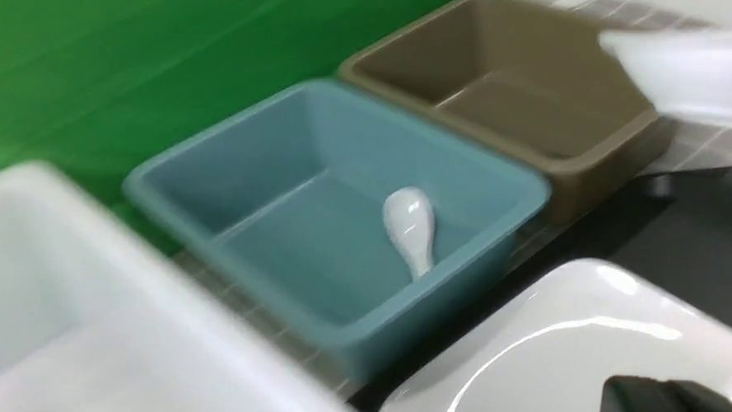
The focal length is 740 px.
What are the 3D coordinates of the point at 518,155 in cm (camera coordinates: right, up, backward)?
(12.3, 4.1, -60.2)

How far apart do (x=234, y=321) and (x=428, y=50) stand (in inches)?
19.18

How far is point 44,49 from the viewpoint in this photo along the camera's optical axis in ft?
1.938

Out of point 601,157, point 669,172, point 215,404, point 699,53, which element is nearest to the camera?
point 699,53

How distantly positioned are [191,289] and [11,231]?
0.210 m

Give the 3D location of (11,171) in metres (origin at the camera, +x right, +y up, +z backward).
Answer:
(-0.276, 0.026, -0.589)

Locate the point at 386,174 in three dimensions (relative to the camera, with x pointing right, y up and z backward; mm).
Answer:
(20, 30, -715)

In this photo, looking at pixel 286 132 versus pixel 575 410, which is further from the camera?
pixel 286 132

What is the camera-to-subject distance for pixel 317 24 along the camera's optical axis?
751mm

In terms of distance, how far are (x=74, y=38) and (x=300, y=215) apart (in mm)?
252

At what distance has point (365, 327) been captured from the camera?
482 millimetres

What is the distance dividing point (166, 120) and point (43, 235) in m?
0.159

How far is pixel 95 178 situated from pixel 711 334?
514 millimetres

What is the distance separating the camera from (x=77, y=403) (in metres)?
0.575

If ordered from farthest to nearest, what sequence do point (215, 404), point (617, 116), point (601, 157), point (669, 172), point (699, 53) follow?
point (617, 116)
point (669, 172)
point (601, 157)
point (215, 404)
point (699, 53)

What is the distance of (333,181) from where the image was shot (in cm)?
76.1

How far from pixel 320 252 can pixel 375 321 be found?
20.1 centimetres

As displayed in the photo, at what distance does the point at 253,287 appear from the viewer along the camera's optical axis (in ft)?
1.714

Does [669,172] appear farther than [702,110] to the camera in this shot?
Yes

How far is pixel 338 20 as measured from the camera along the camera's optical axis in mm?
766

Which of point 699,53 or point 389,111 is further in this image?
point 389,111

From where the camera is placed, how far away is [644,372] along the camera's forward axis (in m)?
0.517

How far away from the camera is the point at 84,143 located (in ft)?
2.107
